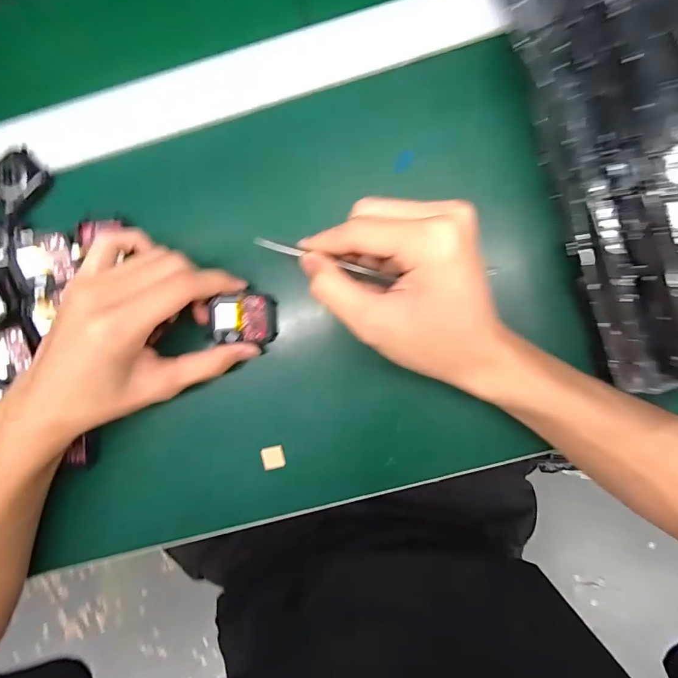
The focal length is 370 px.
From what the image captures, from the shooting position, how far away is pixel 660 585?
0.905m

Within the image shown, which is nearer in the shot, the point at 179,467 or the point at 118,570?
the point at 179,467

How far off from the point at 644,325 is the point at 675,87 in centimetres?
12.4

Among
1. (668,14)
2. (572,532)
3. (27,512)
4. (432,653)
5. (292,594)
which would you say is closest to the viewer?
(668,14)

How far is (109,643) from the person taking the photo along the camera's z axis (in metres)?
1.079

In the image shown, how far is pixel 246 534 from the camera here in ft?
1.526

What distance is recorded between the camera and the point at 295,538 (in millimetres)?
419

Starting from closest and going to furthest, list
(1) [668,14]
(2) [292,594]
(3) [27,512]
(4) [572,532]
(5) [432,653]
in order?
(1) [668,14] < (3) [27,512] < (5) [432,653] < (2) [292,594] < (4) [572,532]

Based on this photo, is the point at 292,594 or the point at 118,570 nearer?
the point at 292,594

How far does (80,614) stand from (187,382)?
4.417ft

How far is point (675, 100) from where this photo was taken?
181 mm

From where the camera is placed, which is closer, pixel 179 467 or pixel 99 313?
pixel 99 313

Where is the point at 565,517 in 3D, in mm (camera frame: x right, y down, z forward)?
(649, 512, 1067)

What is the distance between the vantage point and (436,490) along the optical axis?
0.453m

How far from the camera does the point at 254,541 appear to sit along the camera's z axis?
45.2 centimetres

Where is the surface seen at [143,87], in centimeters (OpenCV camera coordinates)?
(-15.8, -20.3, 30.0)

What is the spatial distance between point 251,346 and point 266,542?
30.2 cm

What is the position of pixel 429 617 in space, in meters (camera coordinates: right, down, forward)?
(0.077, 0.237, 0.314)

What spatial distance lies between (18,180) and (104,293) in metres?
0.146

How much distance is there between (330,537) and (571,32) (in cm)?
44.9

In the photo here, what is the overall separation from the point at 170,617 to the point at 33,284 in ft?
3.973

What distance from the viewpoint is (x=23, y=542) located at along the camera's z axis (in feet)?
0.867

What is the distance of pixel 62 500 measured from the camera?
0.281 m
